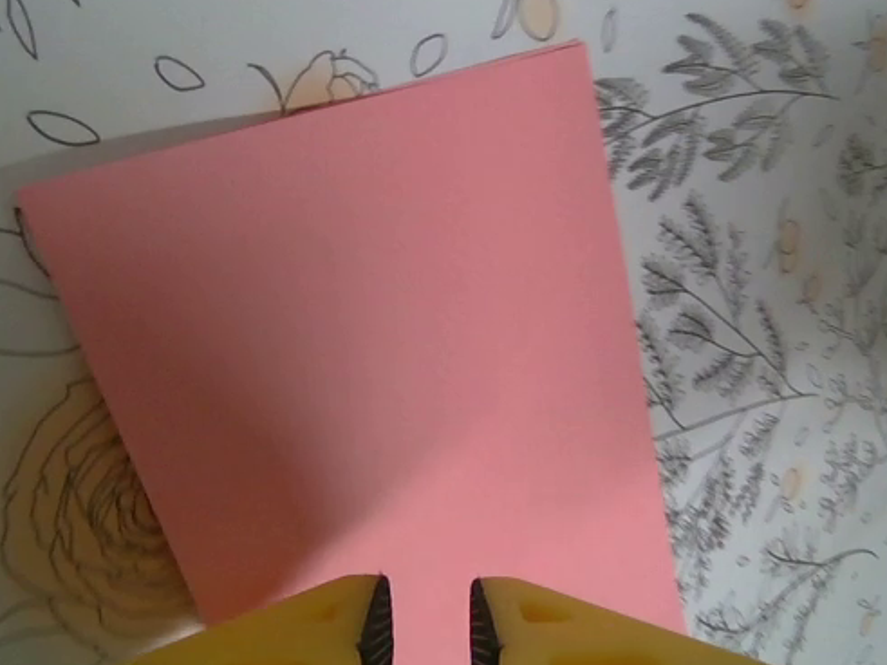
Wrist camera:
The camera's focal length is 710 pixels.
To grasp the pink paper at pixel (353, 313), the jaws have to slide left.
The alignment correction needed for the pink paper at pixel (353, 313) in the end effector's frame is 1.2 cm left and 3.1 cm up.
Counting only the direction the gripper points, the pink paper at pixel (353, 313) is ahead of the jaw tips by 1 inch.
